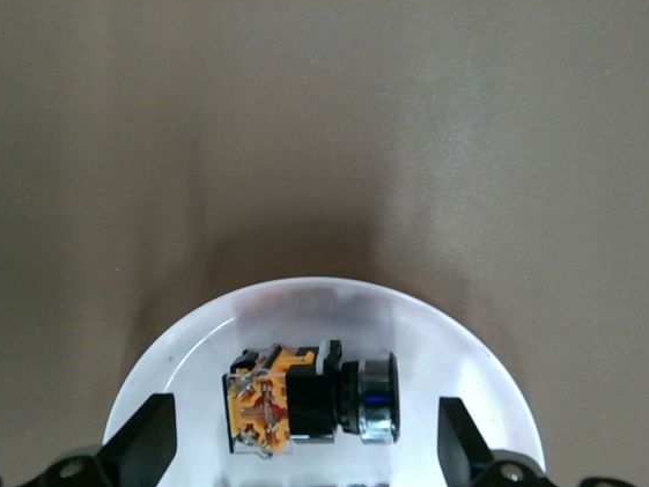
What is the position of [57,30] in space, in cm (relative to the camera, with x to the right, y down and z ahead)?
(-10.9, -8.7, 18.6)

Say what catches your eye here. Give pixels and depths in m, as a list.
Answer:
- white plate (454, 353): 0.181 m
- orange switch (314, 401): 0.169 m

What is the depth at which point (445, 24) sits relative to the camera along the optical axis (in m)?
0.174

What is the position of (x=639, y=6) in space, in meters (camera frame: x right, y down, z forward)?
(0.122, -0.092, 0.168)

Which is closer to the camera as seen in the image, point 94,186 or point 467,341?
point 467,341

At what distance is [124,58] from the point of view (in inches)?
7.31

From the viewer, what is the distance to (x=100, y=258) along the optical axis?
199 mm

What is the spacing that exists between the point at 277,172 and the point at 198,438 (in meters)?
0.124

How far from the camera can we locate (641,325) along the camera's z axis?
0.186 meters

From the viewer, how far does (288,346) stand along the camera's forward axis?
0.193m

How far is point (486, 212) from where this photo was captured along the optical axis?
18.4 centimetres

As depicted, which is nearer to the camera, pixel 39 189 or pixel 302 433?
pixel 302 433

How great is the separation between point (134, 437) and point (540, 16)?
0.666 ft

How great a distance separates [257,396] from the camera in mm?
173

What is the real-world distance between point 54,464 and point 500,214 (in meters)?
0.170

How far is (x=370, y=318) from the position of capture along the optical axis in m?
0.184

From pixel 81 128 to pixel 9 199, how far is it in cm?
4.6

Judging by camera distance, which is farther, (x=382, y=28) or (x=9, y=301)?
(x=9, y=301)
